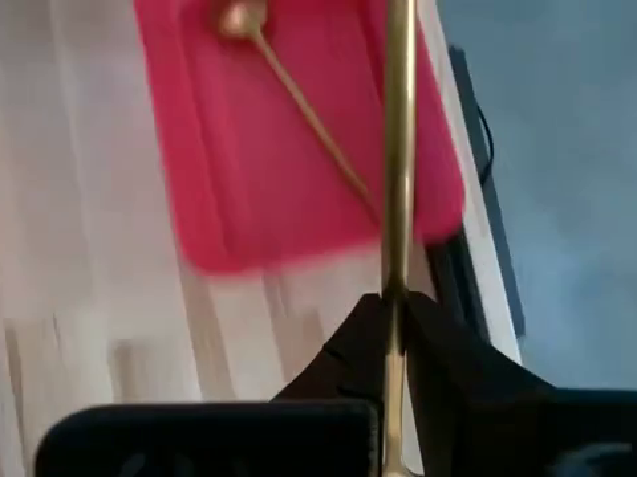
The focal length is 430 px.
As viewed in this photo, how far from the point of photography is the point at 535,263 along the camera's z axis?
115.7 cm

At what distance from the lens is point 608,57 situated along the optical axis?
124.5 cm

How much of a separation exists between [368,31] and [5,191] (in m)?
0.223

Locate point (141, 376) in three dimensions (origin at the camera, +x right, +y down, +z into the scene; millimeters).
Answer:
(-94, 74, 238)

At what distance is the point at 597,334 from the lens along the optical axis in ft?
3.768

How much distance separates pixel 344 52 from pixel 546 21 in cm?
130.6

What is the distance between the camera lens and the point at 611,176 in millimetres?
1203

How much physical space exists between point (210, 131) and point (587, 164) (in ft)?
4.211

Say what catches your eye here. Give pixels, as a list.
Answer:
- gold spoon [397,147]

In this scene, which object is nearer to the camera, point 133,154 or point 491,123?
point 133,154

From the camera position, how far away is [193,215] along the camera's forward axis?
21.1 cm

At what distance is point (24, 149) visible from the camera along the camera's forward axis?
24.6cm

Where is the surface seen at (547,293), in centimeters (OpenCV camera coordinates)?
(63.9, 15.4, 115.0)

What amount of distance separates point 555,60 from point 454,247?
1.291 meters

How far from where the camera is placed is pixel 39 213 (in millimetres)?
243

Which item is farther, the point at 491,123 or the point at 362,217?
the point at 491,123

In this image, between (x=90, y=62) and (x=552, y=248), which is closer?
(x=90, y=62)

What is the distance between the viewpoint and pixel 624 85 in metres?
1.239
